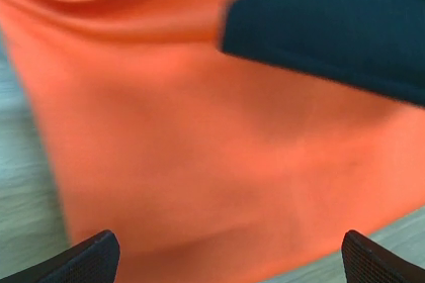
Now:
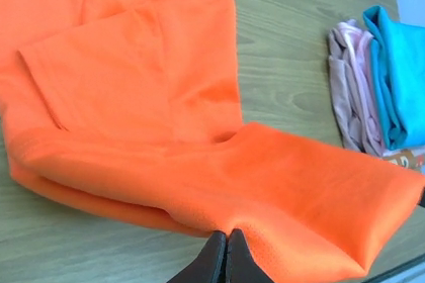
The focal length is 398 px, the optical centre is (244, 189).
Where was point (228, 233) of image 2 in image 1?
moved
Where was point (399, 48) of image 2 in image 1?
out of view
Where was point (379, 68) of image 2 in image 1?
out of view
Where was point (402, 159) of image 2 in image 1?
out of view
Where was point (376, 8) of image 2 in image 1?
out of view
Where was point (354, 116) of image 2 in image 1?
out of view
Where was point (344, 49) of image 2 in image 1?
out of view
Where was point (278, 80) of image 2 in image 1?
out of view
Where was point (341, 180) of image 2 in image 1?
out of view
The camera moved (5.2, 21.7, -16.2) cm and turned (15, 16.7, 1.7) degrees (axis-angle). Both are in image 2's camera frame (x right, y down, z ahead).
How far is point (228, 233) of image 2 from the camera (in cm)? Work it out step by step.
In image 1: it moved, so can't triangulate
Estimated depth ≈ 14.6 cm
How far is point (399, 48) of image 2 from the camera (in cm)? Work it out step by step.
In image 1: out of view, so can't triangulate
Estimated depth ≈ 55.9 cm
